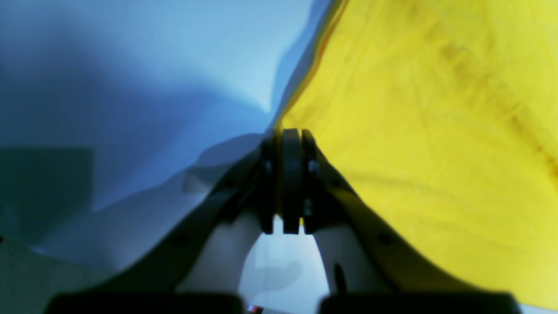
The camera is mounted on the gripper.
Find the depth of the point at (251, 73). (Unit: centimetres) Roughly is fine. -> Around 11 cm
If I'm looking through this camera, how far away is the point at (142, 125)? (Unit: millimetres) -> Around 106 mm
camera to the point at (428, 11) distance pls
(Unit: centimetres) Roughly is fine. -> Around 14 cm
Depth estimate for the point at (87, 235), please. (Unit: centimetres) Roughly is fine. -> Around 11 cm
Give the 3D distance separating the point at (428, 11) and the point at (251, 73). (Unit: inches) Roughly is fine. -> Around 4 in
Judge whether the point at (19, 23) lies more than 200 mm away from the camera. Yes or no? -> No
